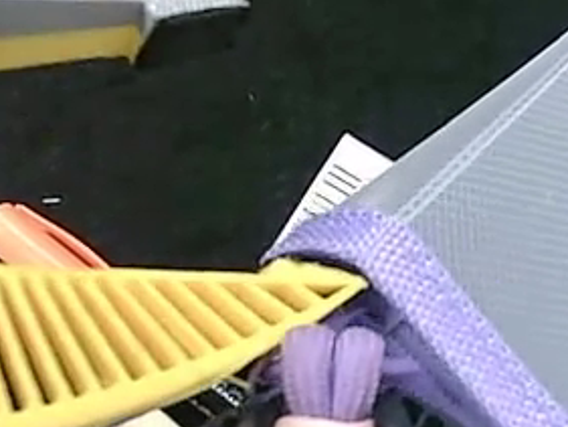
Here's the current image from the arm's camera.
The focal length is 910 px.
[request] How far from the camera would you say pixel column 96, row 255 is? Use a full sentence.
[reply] Pixel column 96, row 255 has a depth from the camera of 251 mm.
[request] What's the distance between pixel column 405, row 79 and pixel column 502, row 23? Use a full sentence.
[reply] A string stretched from pixel column 405, row 79 to pixel column 502, row 23 would measure 37 mm.
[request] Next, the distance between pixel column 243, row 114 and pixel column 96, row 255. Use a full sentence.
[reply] The 3D distance between pixel column 243, row 114 and pixel column 96, row 255 comes to 58 mm.
